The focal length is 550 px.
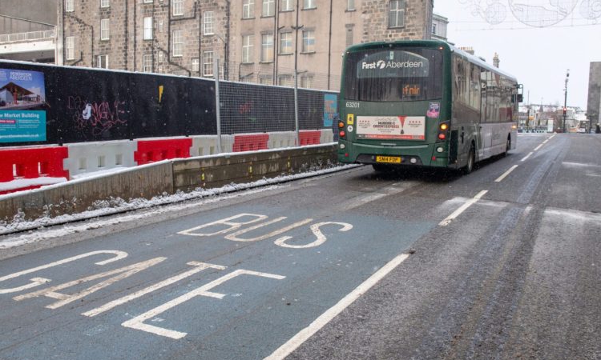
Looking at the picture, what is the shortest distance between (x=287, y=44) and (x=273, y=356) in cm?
4725

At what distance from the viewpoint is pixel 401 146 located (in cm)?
1374

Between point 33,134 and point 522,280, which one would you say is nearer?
point 522,280

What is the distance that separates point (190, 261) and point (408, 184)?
8.23 metres

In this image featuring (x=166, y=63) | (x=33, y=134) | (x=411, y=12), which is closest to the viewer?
(x=33, y=134)

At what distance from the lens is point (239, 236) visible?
760 cm

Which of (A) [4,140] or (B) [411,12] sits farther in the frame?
(B) [411,12]

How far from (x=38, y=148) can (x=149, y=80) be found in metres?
4.00

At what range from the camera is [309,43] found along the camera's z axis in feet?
158

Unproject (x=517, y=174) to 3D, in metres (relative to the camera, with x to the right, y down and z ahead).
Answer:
(6.12, -0.15, 15.64)

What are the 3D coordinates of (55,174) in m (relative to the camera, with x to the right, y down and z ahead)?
(-4.90, -0.12, 10.83)

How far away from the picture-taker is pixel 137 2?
2202 inches

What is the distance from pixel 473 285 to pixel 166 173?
7001mm

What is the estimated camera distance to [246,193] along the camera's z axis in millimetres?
11978

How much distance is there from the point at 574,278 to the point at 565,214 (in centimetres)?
412

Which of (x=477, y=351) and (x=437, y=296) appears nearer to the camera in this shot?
(x=477, y=351)

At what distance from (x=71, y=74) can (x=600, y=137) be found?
4353cm

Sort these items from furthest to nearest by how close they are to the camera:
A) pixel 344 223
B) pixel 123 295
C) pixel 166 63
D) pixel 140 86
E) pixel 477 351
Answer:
pixel 166 63 → pixel 140 86 → pixel 344 223 → pixel 123 295 → pixel 477 351

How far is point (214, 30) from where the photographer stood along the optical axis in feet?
173

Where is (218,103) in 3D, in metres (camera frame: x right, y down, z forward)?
(-1.97, -1.83, 13.05)

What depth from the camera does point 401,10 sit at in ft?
145

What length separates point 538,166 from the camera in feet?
60.2

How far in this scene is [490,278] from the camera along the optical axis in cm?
589
